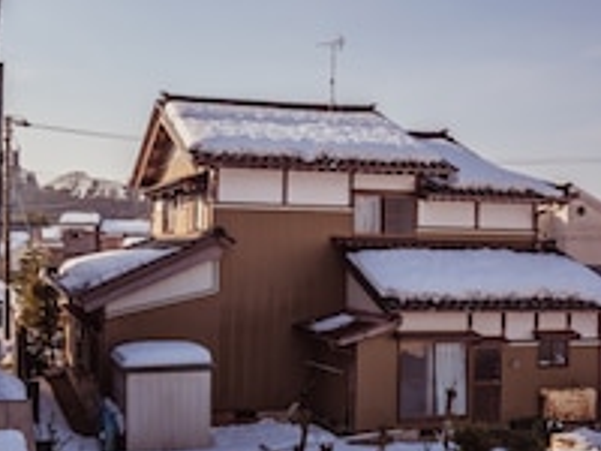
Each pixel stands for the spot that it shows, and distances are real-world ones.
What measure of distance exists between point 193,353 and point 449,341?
6342 mm

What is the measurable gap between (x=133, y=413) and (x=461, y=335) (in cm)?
816

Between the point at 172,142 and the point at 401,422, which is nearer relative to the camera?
the point at 401,422

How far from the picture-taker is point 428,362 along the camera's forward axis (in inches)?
814

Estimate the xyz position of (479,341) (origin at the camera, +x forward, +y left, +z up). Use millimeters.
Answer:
(21036, -4214, -2731)

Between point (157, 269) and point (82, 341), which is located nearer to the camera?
point (157, 269)

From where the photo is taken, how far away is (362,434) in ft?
64.9

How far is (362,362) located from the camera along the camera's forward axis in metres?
19.9

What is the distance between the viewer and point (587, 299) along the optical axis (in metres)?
21.7

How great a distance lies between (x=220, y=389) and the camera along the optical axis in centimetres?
2080

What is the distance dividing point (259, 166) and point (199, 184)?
2131mm

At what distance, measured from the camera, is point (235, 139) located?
2184cm

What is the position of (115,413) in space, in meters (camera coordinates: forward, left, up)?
(17.91, 4.10, -4.05)

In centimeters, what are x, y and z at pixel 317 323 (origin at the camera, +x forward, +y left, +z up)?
(2140, -30, -242)

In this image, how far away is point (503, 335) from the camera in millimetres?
21377

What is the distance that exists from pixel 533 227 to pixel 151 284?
1148 centimetres

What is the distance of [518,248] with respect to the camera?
2450 cm

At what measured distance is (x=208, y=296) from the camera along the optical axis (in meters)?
20.7

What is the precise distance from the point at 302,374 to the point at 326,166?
213 inches

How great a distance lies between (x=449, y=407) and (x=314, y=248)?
5.07 metres
